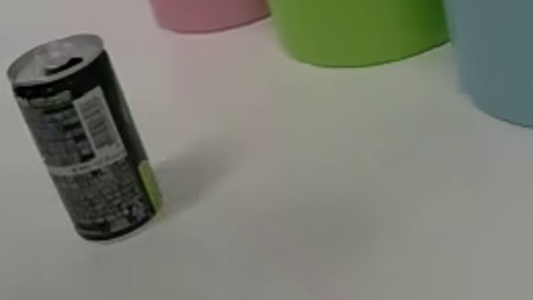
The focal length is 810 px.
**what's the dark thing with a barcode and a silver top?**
it's a small black drink can.

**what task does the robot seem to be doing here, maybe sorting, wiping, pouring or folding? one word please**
sorting

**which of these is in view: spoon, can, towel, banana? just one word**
can

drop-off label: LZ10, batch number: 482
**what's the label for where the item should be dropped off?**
it's LZ10

**From this photo, how wide is the can @ (x=89, y=140)? Reply in plain English.**
Probably around 0.051 m.

**what length is the can @ (x=89, y=140)
Reply in plain English.**
0.112 m.

